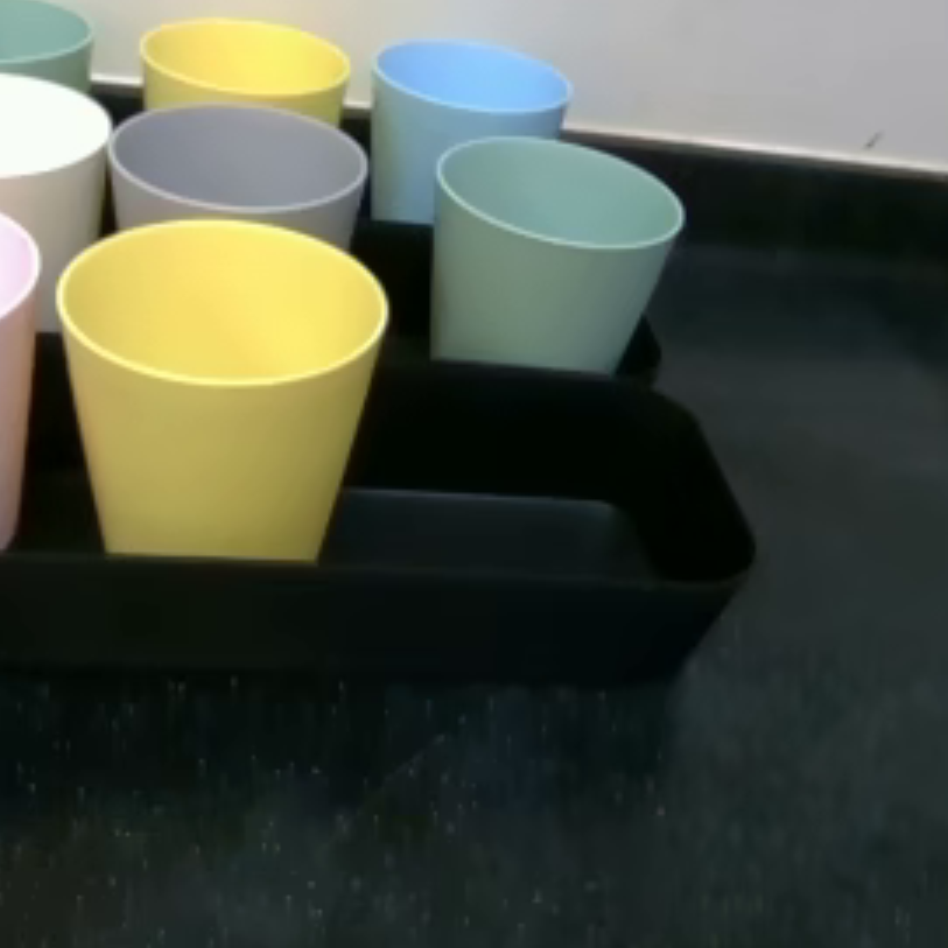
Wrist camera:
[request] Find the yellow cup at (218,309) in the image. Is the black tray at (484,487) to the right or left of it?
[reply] Right.
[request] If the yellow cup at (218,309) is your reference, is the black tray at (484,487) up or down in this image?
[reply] Down.
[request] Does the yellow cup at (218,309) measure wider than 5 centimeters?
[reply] Yes.
